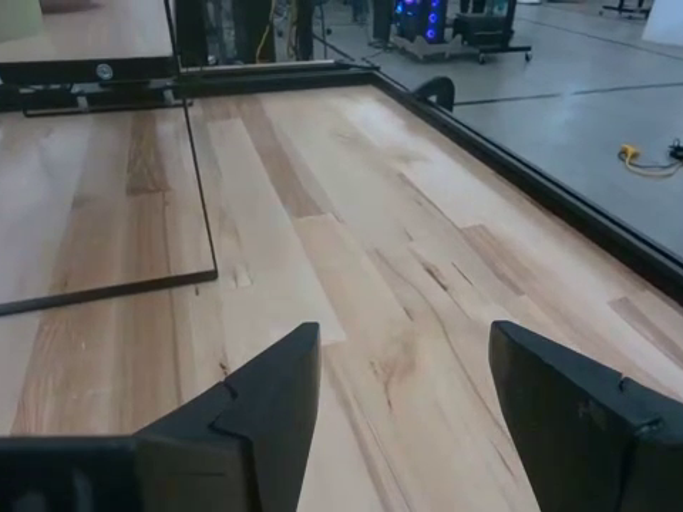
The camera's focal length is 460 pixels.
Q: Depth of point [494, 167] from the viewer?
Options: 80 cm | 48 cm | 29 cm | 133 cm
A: 48 cm
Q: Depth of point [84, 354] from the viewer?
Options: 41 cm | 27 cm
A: 27 cm
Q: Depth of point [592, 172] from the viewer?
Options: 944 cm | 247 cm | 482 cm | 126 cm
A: 247 cm
